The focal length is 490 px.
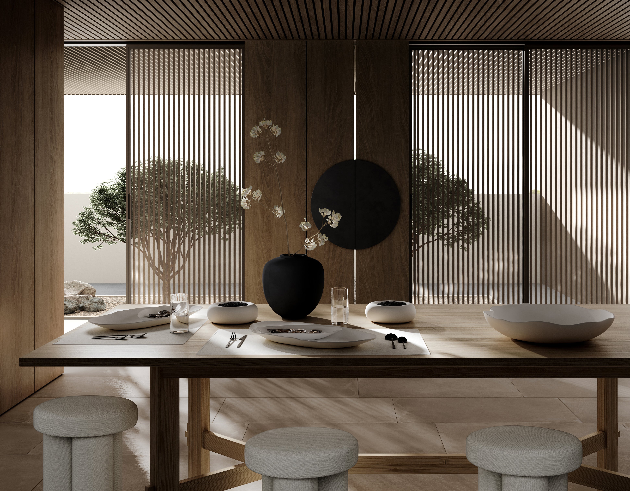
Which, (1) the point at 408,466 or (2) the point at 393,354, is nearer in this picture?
(2) the point at 393,354

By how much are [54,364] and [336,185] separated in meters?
3.34

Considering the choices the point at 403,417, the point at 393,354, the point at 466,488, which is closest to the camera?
the point at 393,354

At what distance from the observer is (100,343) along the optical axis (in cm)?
158

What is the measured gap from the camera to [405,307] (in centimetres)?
188

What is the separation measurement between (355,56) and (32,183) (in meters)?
2.88

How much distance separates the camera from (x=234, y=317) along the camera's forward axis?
6.15 feet

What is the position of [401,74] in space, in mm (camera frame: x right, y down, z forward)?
(786, -1553, 4457)

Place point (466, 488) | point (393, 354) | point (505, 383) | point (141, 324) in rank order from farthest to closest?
1. point (505, 383)
2. point (466, 488)
3. point (141, 324)
4. point (393, 354)

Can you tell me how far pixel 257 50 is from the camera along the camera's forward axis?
4.44m

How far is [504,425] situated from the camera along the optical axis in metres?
2.52

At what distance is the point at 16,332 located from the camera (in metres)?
3.29

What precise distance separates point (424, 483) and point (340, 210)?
2617 mm

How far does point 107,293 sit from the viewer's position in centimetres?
922

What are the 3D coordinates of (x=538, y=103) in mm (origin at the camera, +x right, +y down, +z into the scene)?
(2092, -1330, 4586)

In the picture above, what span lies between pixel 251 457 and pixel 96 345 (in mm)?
612

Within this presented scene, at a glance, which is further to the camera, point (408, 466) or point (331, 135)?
point (331, 135)

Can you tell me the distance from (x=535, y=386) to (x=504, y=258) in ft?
4.34

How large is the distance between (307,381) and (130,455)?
154 centimetres

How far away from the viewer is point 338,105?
445 centimetres

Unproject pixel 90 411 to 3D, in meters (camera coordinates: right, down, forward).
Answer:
(-0.71, 0.53, 1.56)

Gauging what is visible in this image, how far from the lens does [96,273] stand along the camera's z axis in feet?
34.7

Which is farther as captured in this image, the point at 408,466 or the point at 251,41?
the point at 251,41
